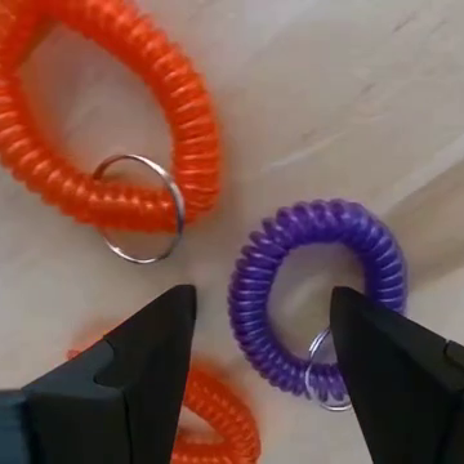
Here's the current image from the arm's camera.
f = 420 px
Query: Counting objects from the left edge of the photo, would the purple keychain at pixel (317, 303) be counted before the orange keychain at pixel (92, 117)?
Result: no
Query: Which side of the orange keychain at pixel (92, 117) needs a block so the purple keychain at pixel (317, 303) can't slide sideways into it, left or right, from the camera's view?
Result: right
